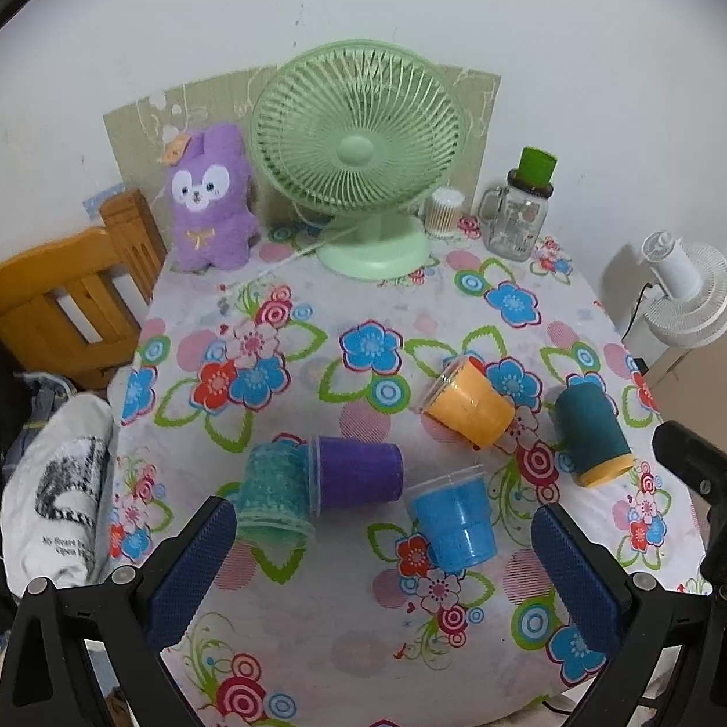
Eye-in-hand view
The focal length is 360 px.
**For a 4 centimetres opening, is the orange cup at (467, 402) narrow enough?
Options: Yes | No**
No

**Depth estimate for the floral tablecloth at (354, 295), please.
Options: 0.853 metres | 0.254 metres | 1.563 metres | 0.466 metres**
0.466 metres

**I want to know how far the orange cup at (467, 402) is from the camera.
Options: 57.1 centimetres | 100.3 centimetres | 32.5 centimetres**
32.5 centimetres

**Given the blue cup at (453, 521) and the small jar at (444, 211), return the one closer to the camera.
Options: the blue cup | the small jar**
the blue cup

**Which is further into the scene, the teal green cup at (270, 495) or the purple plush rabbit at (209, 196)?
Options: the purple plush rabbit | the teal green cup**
the purple plush rabbit

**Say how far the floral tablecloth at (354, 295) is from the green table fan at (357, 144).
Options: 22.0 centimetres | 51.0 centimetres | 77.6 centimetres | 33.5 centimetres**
22.0 centimetres

